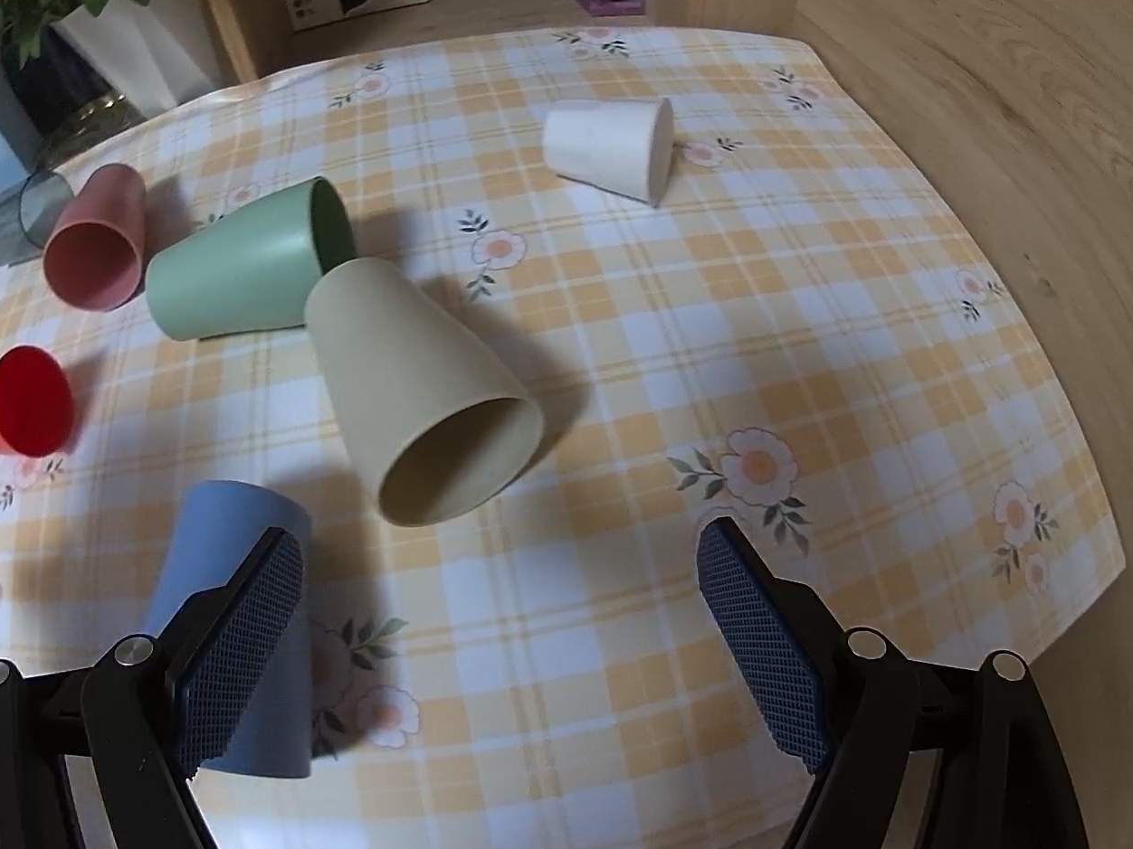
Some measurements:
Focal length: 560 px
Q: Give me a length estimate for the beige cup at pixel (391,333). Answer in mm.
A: It comes to about 119mm.
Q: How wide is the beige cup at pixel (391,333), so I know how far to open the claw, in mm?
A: The beige cup at pixel (391,333): about 63mm.
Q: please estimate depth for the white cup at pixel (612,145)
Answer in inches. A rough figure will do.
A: Looks like 11in.
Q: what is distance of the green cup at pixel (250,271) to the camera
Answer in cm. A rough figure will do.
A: Depth: 24cm.
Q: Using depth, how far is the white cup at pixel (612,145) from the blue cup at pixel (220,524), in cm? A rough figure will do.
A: The distance is about 27cm.
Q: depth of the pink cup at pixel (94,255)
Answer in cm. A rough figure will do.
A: Roughly 32cm from the viewpoint.
